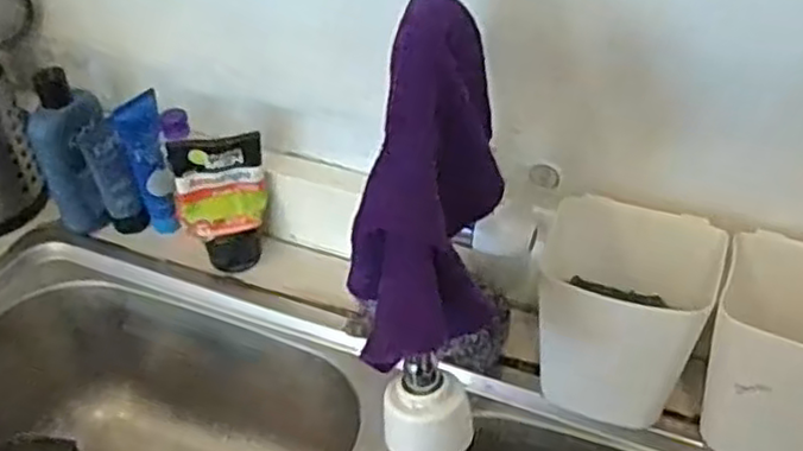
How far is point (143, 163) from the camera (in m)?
0.715
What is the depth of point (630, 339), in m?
0.529
